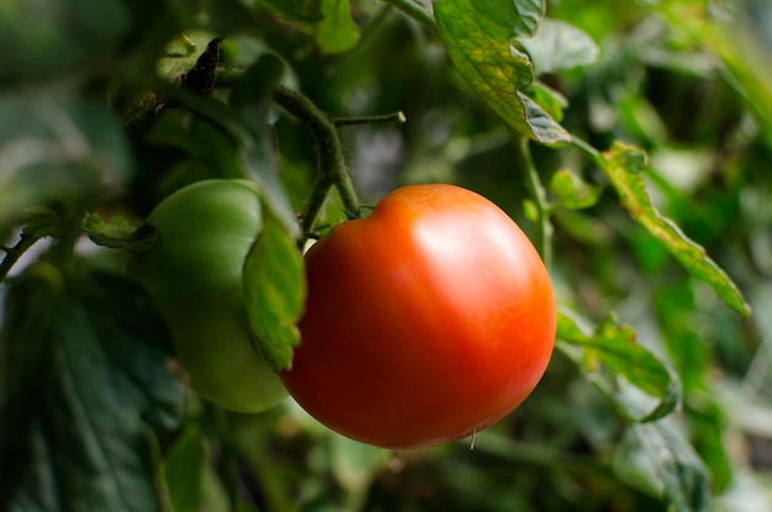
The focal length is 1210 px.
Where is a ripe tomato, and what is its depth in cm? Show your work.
Position in the image: (423, 321)
Opposite edges: (320, 420), (519, 230)
Apparent span = sqrt((519 - 320)^2 + (420 - 230)^2) = 275 px
Actual span ≈ 7.0 cm
Depth = focal length * actual span / apparent span = 1210 * 7.0 / 275 = 30.8 cm
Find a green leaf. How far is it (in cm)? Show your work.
Position in the image: (662, 226)
Opposite edges: (604, 152), (744, 315)
Apparent span = sqrt((744 - 604)^2 + (315 - 152)^2) = 215 px
Actual span ≈ 6.8 cm
Depth = focal length * actual span / apparent span = 1210 * 6.8 / 215 = 38.3 cm
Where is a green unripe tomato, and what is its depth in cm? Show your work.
Position in the image: (210, 289)
Opposite edges: (190, 185), (232, 410)
Apparent span = sqrt((232 - 190)^2 + (410 - 185)^2) = 229 px
Actual span ≈ 6.4 cm
Depth = focal length * actual span / apparent span = 1210 * 6.4 / 229 = 33.8 cm
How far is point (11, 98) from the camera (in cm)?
24.1
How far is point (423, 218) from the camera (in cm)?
31.2
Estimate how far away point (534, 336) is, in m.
0.313
